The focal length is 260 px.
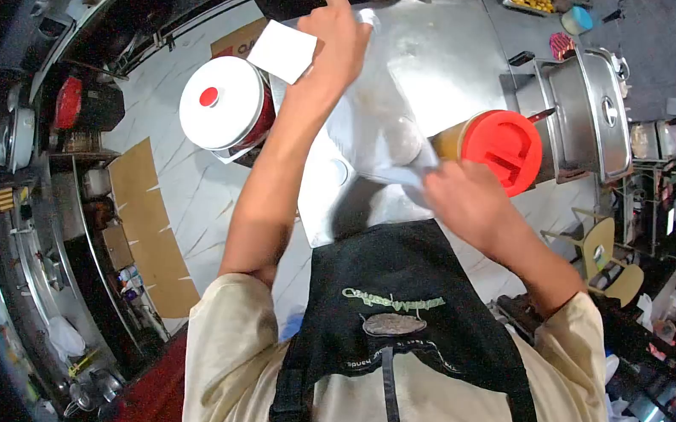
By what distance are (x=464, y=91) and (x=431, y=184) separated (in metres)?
0.496

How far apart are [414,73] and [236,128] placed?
478 mm

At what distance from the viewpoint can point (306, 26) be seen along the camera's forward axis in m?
0.228

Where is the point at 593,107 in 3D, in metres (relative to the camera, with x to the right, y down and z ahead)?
(0.515, -0.212, 0.307)

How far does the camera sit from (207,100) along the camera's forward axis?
577mm

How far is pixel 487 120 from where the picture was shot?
36.8 centimetres

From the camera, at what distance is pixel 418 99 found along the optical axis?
59.8 centimetres

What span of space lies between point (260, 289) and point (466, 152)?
0.374 metres

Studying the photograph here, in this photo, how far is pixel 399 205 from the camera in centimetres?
64.5

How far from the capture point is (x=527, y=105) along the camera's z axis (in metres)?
0.574

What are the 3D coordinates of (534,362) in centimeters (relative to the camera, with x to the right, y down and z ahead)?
(18.4, 15.4, 16.9)

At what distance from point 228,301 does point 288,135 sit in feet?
0.610

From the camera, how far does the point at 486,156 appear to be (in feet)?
1.292

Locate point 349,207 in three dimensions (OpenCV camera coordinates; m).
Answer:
(0.030, -0.010, 0.674)

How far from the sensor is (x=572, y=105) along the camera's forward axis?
41.4cm

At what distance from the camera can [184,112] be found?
2.030 feet
